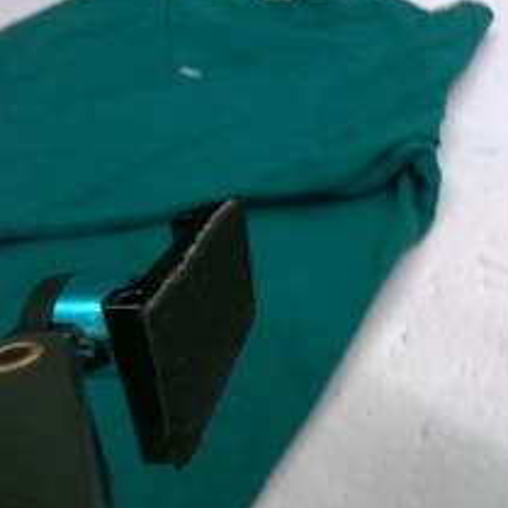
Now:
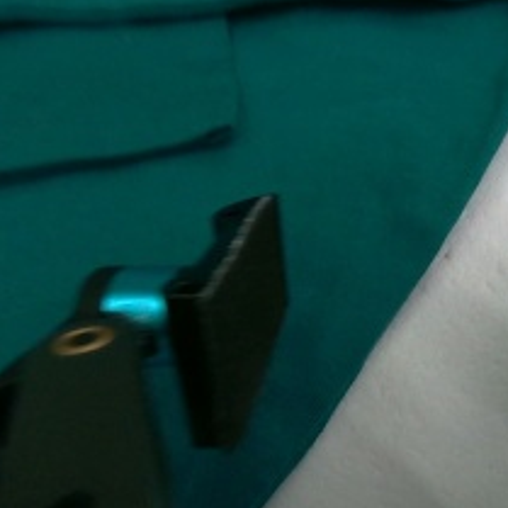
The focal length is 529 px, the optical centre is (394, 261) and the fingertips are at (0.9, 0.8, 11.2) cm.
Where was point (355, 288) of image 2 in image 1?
[262, 425]
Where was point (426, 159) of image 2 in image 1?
[320, 318]
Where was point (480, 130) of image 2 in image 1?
[358, 291]
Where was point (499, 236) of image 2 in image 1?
[377, 373]
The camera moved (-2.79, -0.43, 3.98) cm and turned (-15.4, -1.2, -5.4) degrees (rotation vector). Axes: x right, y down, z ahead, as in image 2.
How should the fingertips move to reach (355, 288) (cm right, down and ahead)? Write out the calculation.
Match in image 1: (262, 425)
Lens distortion: small
Corrected for the turn = (262, 425) rotated by (15.4, 1.2, 5.4) degrees = (271, 266)
Shift in x = 271 - 355 = -84 px
Pixels from centre = 271 - 394 = -123 px
Depth = (focal length * move right - pixels from centre * move ahead) / shift = (529 * (-2.79) - (-123) * 3.98) / (-84) = (-1475.91 - (-489.54)) / (-84) = -986.37 / (-84) = 11.7 cm
Right of the camera = (x - centre x) * depth / focal length = (355 - 394) * 11.7 / 529 = -0.9 cm
Down from the camera = (y - centre y) * depth / focal length = (288 - 261) * 11.7 / 529 = 0.6 cm
From the fingertips = (right, down, depth) - fingertips = (-0.9, 0.6, 11.7) - (0.9, 0.8, 11.2) = (-1.8, -0.2, 0.5) cm
Between the fingers? maybe
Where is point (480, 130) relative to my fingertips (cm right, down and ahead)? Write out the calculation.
Match in image 1: (358, 291)
Lens distortion: small
Corrected for the turn = (358, 291) rotated by (15.4, 1.2, 5.4) degrees = (373, 144)
Shift in x = 373 - 480 = -107 px
Pixels from centre = 373 - 394 = -21 px
Depth = (focal length * move right - pixels from centre * move ahead) / shift = (529 * (-2.79) - (-21) * 3.98) / (-107) = (-1475.91 - (-83.58)) / (-107) = -1392.33 / (-107) = 13.0 cm
Right of the camera = (x - centre x) * depth / focal length = (480 - 394) * 13.0 / 529 = 2.1 cm
Down from the camera = (y - centre y) * depth / focal length = (130 - 261) * 13.0 / 529 = -3.2 cm
From the fingertips = (right, down, depth) - fingertips = (2.1, -3.2, 13.0) - (0.9, 0.8, 11.2) = (1.2, -4.0, 1.8) cm
Between the fingers? no
